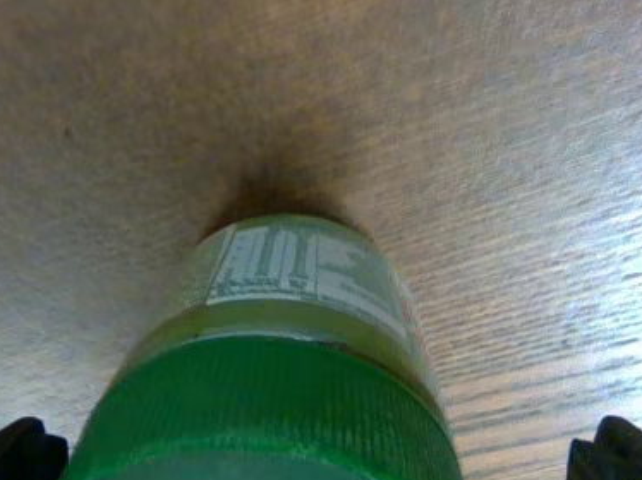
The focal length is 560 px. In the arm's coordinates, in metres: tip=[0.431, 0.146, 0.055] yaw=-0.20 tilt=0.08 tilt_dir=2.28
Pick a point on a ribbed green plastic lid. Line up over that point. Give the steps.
Ribbed green plastic lid: at (282, 412)
Spot straight below the gripper: (302, 293)
Gap right in the image ≈ 0.002 m
Gap up in the image ≈ 0.022 m, ignoring height (the point only appears below the landing spot because of the viewpoint)
Image right, in the arm's axes = (cos(yaw), sin(yaw)) = (cos(-0.20), sin(-0.20)) = (0.980, -0.199)
Image up, in the arm's axes = (-sin(yaw), cos(yaw)) = (0.199, 0.980)
Move = gap right · image right + gap up · image up = 0.002 · (0.980, -0.199) + 0.022 · (0.199, 0.980) = (0.006, 0.021) m
New position = tip + move = (0.431, 0.146) + (0.006, 0.021) = (0.437, 0.167) m
Distance to move = √(0.006² + 0.021²) = 0.022 m
Lined up already (within 0.02 m)? 0.022 ≥ 0.02, so no
